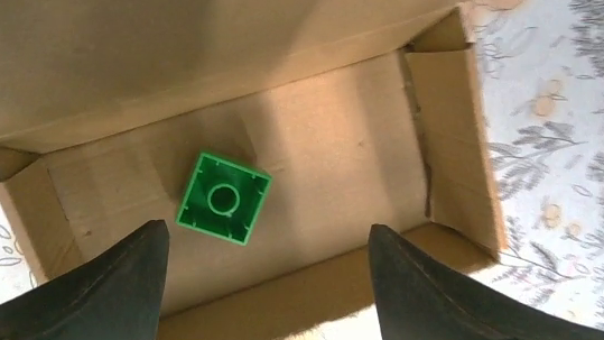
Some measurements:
Q: Which horizontal direction does the green cube at [228, 187] take toward the box at [112, 36] in this image, right or left?
A: left
Q: Toward the green cube at [228, 187]: does the box at [112, 36] go closer to the camera or farther from the camera?
A: farther
Q: Is the width of the green cube at [228, 187] shorter than 7cm?
A: yes
Q: In the image, should the box at [112, 36] move up or down to reach the green cube at [228, 187]?
A: down
